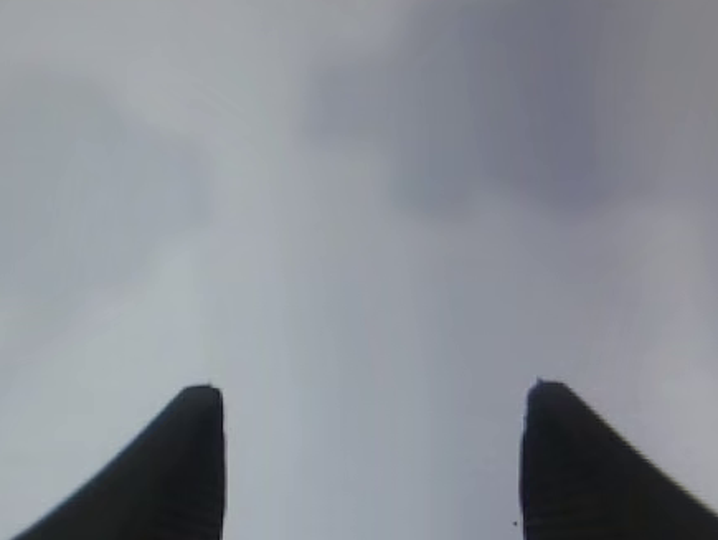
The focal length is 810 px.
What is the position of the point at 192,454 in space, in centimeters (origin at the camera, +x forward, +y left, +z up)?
(10.0, 2.0, -2.2)

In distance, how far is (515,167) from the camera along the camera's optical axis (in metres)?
0.240

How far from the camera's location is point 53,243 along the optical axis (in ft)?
0.767

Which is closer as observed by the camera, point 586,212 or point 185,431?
point 185,431

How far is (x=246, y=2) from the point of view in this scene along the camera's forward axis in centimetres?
23.0

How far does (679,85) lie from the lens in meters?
0.240

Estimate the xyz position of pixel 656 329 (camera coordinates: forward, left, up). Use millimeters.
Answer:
(247, -90, -18)

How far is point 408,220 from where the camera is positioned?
0.239 m

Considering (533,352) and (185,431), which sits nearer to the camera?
(185,431)

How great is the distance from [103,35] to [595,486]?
0.631 ft

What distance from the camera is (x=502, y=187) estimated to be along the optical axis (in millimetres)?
240

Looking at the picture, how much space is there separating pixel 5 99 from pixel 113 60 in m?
0.032

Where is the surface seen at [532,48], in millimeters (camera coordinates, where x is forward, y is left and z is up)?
(237, -51, 65)

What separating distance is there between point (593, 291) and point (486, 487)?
67 mm

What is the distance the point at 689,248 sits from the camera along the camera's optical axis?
0.246 metres

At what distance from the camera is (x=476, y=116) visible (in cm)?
23.8

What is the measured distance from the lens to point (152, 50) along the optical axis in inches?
9.05

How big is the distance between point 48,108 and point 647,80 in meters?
0.174

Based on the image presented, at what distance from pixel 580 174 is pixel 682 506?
167 millimetres

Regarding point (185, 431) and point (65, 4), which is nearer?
point (185, 431)

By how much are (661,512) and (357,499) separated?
171mm
